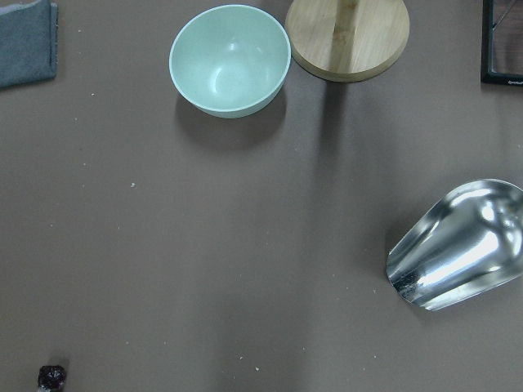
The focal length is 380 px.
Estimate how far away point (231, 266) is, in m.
0.409
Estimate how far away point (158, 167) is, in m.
0.447
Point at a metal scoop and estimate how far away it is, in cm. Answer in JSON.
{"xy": [462, 251], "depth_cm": 36.3}
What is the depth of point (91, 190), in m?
0.448
